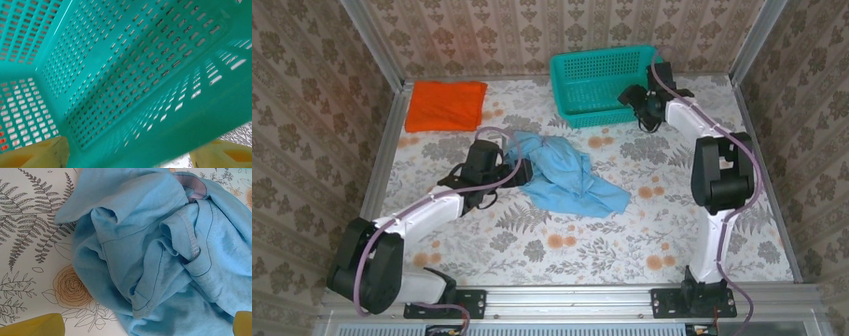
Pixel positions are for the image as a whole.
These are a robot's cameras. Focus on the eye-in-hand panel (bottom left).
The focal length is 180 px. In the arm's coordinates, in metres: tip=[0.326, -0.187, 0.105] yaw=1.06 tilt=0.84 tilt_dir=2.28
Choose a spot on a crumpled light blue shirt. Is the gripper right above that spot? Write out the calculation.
Crumpled light blue shirt: pixel (181, 271)
Where the gripper would land: (115, 318)
Gap right in the picture ≈ 0.053 m
Gap up in the picture ≈ 0.040 m
Picture right, in the arm's axes = (cos(yaw), sin(yaw)) = (cos(1.06), sin(1.06)) = (0.489, 0.872)
Picture up, in the arm's axes = (-sin(yaw), cos(yaw)) = (-0.872, 0.489)
Move = gap right * picture right + gap up * picture up = 0.053 * (0.489, 0.872) + 0.040 * (-0.872, 0.489) = (-0.009, 0.066) m
Target = tip + move = (0.326, -0.187) + (-0.009, 0.066) = (0.317, -0.121) m
Length of the move = sqrt((-0.009)^2 + 0.066^2) = 0.067 m
Lined up (within 0.02 m)? 0.067 >= 0.02, so no
